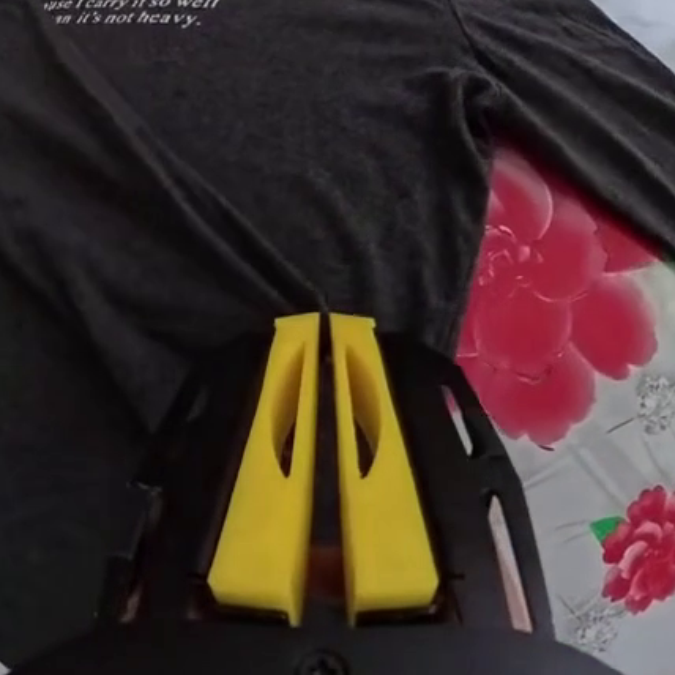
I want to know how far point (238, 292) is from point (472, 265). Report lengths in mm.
127 mm
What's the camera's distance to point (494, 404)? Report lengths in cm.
23.4 cm
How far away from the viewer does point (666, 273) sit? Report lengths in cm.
24.5 cm
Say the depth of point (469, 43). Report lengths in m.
0.250 m
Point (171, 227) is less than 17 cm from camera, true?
no
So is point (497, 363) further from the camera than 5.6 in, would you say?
yes
